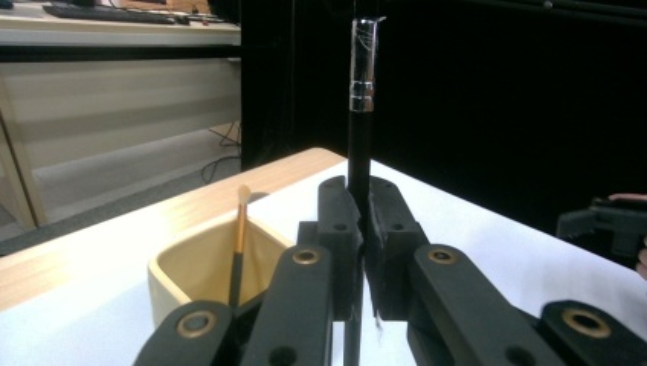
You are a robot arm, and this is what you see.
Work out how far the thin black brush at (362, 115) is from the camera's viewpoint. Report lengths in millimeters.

roughly 87 mm

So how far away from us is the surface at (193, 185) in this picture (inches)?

roughly 67 in

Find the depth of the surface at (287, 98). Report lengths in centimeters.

roughly 147 cm

